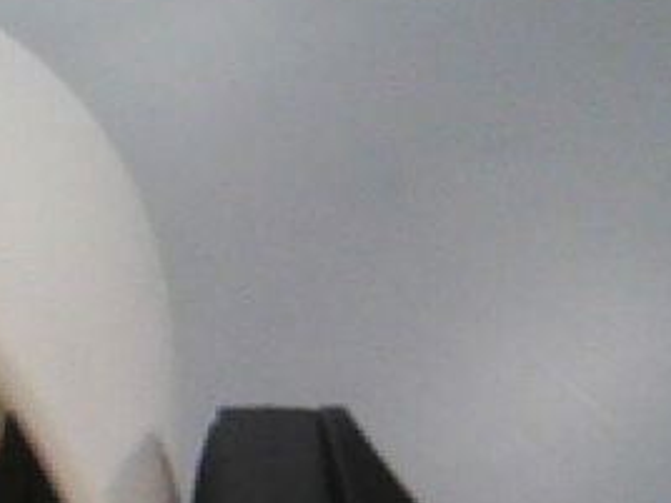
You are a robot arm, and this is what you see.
From the camera's point of view, which is nearer: the surface at [481, 386] or the surface at [108, 471]?
=> surface at [108, 471]
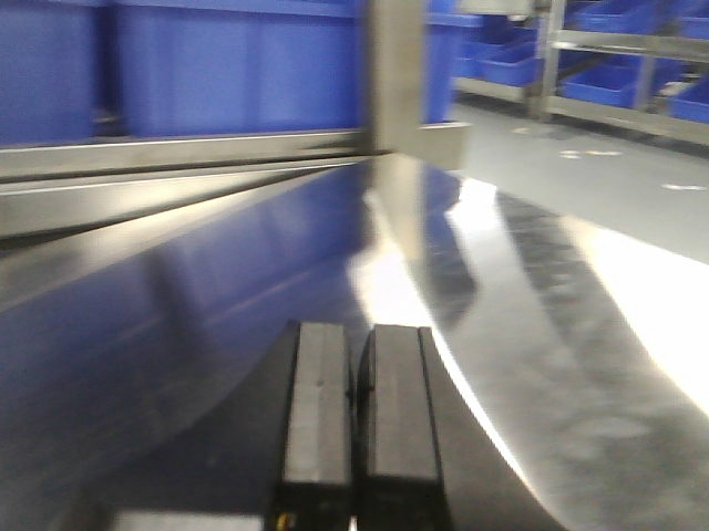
From the camera's point of view, which is nearer: the surface at [425, 91] or the steel tabletop at [532, 333]?
=> steel tabletop at [532, 333]
